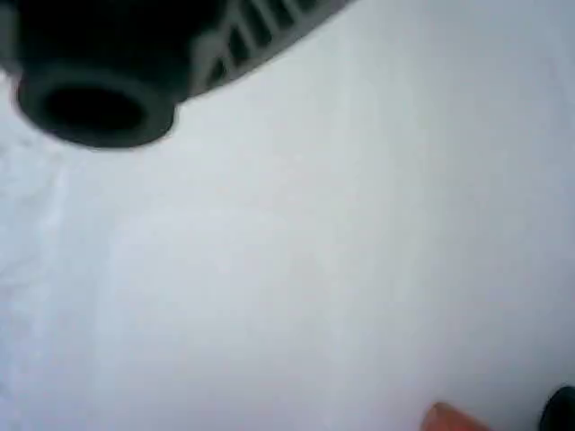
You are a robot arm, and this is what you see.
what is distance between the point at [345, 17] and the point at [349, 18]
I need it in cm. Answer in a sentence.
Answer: The segment joining the point at [345, 17] and the point at [349, 18] has a length of 0.2 cm.
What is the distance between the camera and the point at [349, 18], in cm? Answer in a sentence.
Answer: The point at [349, 18] lies at roughly 19.2 cm from the camera.
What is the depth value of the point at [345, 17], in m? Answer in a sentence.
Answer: In camera coordinates, the point at [345, 17] has a depth of 0.192 m.
